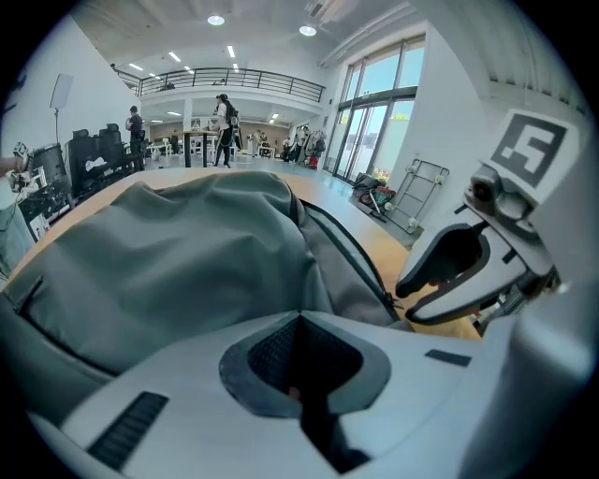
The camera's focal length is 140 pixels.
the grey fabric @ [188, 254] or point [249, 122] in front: the grey fabric @ [188, 254]
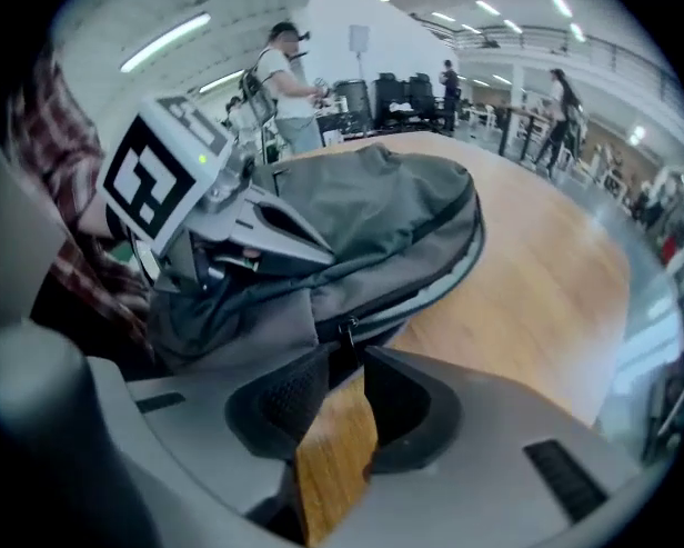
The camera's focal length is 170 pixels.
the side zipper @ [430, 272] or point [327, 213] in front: the side zipper @ [430, 272]
